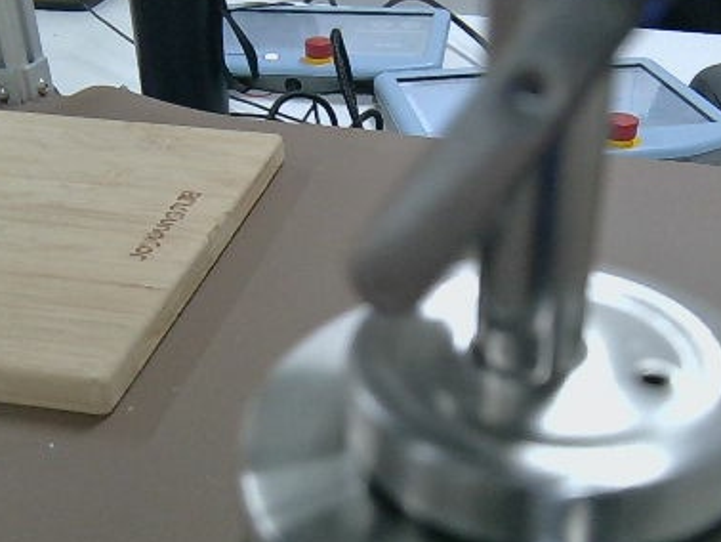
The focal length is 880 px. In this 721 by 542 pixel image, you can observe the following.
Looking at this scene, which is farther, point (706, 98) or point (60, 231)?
point (706, 98)

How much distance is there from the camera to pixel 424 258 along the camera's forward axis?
0.441 ft

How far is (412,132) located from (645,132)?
0.661ft

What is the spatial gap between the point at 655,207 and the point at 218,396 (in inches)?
10.55

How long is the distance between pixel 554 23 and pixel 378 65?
819 millimetres

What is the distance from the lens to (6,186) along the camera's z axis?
1.492 ft

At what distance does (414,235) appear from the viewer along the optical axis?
13.3 centimetres

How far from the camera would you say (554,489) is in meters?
0.130

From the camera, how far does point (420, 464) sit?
138 mm

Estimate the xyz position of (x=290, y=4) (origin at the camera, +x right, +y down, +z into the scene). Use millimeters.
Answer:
(-85, -327, 1116)

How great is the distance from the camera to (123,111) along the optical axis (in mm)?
572

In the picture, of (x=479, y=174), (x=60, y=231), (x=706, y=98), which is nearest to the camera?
(x=479, y=174)

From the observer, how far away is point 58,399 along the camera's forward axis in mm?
325

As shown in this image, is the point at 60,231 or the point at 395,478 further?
the point at 60,231

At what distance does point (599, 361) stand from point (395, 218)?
1.86 inches

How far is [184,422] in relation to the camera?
32.2 cm

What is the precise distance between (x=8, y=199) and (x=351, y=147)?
0.196 m

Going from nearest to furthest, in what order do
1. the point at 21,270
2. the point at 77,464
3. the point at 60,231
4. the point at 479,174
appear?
the point at 479,174, the point at 77,464, the point at 21,270, the point at 60,231

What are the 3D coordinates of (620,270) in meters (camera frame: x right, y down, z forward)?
(0.125, 0.000, 0.417)

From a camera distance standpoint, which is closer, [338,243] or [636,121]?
[338,243]

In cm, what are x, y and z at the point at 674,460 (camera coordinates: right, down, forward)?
(4.9, 2.9, 13.2)

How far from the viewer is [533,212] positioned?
134 mm

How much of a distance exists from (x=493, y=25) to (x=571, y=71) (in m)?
0.014
